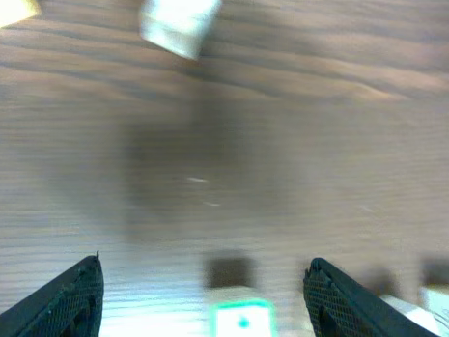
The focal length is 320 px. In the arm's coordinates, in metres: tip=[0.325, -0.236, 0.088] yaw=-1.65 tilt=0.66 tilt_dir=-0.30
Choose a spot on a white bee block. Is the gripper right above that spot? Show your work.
White bee block: at (180, 10)
Spot straight below the gripper: (175, 248)
Gap right in the picture: about -0.005 m
Gap up in the picture: about 0.136 m
Picture right, in the arm's axes = (cos(yaw), sin(yaw)) = (cos(-1.65), sin(-1.65)) = (-0.079, -0.997)
Picture up, in the arm's axes = (-sin(yaw), cos(yaw)) = (0.997, -0.079)
Move = gap right * picture right + gap up * picture up = -0.005 * (-0.079, -0.997) + 0.136 * (0.997, -0.079) = (0.136, -0.006) m
Target = tip + move = (0.325, -0.236) + (0.136, -0.006) = (0.461, -0.242) m
Length of the move = sqrt(0.136^2 + (-0.006)^2) = 0.136 m
Lined up (within 0.02 m)? 0.136 >= 0.02, so no
